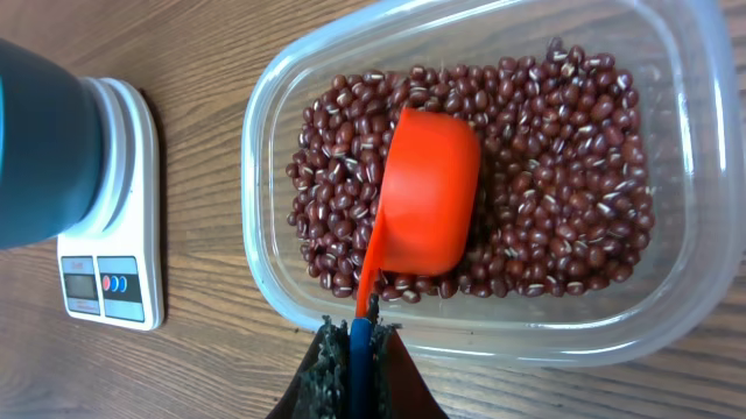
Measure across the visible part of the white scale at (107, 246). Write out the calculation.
True size ≈ 21.0 cm
Edge pixels: (103, 80), (112, 324)
Apparent size = √((112 − 103)² + (324 − 80)²) = 244 px
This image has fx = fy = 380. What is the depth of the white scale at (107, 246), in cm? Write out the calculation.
Distance from the camera = focal length × true size / apparent size = 380 × 21.0 / 244 = 32.7 cm
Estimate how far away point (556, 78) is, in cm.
13.6
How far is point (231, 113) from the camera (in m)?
0.282
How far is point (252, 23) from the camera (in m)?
0.274
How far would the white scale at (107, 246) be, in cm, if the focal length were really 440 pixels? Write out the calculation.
Distance from the camera = focal length × true size / apparent size = 440 × 21.0 / 244 = 37.9 cm
